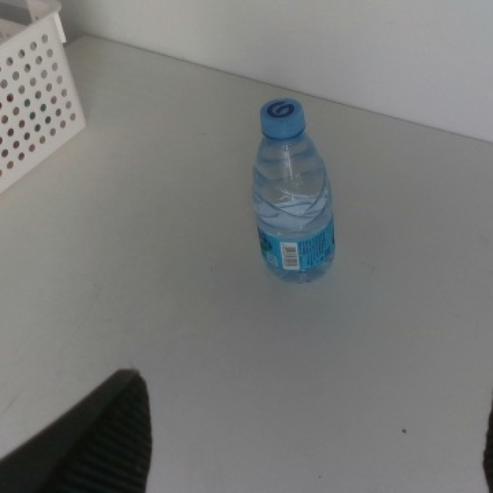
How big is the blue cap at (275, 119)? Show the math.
Physical size ~ 3.0 cm
Edges: (260, 119), (303, 119)
Apparent size = 303 - 260 = 43 px
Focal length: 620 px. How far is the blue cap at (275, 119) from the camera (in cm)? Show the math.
Distance from the camera = focal length * physical size / apparent size = 620 * 3.0 / 43 = 43.3 cm
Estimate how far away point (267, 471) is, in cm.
43.5
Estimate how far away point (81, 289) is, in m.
0.563
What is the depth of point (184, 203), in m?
0.631
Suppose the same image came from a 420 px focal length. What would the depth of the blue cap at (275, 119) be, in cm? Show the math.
Distance from the camera = focal length * physical size / apparent size = 420 * 3.0 / 43 = 29.3 cm
